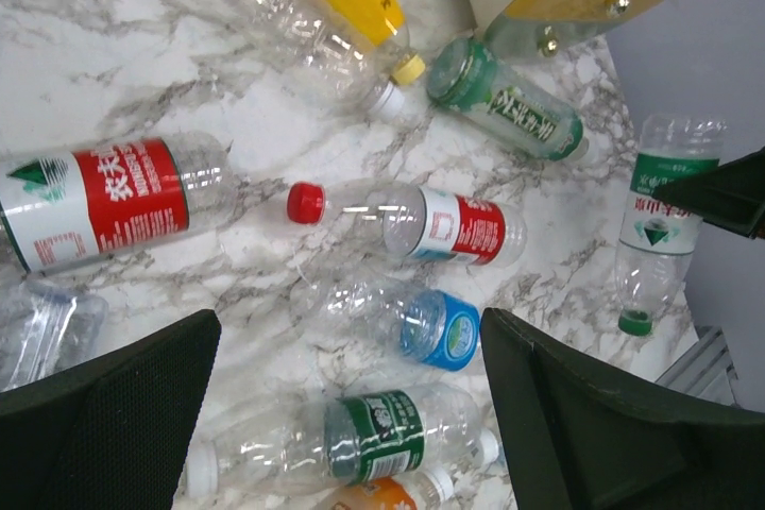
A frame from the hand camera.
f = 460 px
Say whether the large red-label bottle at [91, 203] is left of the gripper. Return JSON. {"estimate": true}
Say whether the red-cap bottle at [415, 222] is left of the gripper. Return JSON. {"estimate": false}
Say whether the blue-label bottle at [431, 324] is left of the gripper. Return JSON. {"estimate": false}
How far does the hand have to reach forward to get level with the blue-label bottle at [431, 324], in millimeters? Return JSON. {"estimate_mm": 118}
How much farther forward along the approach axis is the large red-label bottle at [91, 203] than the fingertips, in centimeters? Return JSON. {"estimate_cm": 10.6}
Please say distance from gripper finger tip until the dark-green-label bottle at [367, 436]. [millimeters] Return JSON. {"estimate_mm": 203}
